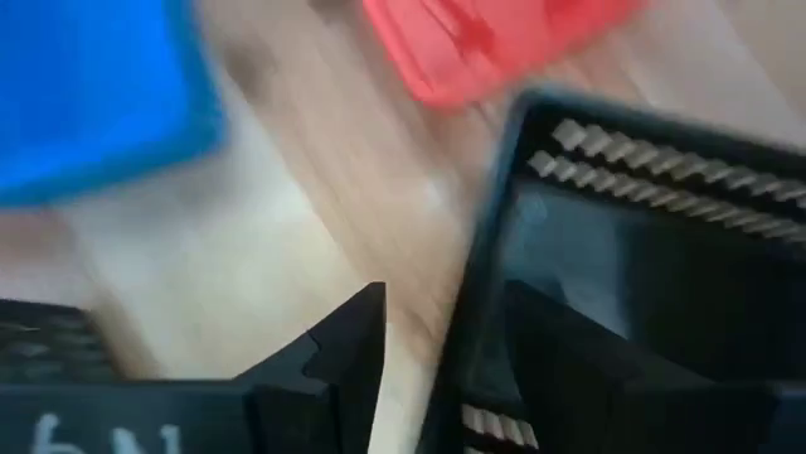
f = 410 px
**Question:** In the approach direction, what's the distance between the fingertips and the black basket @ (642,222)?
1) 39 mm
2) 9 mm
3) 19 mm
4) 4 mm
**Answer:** 1

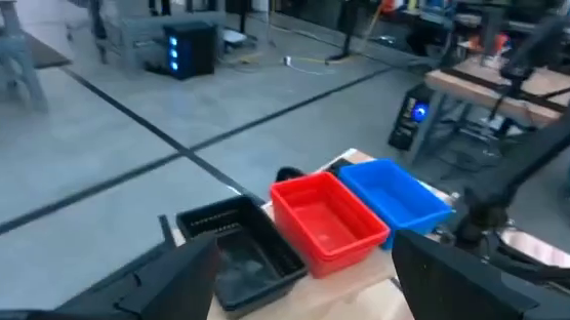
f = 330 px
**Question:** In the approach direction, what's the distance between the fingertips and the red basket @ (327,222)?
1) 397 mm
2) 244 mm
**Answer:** 1

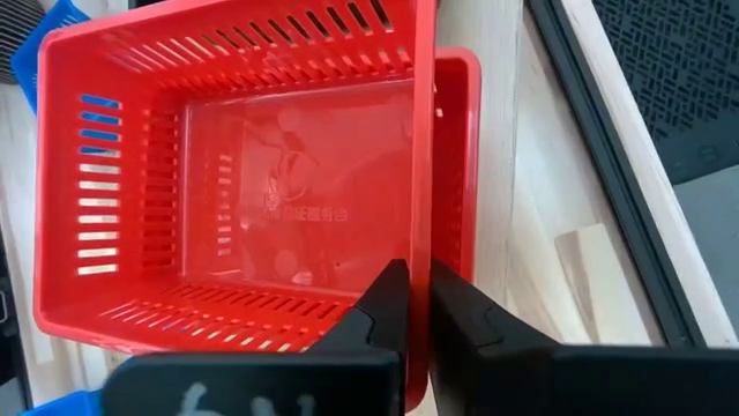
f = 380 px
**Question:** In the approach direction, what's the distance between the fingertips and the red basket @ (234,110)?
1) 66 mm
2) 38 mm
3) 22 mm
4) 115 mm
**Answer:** 4

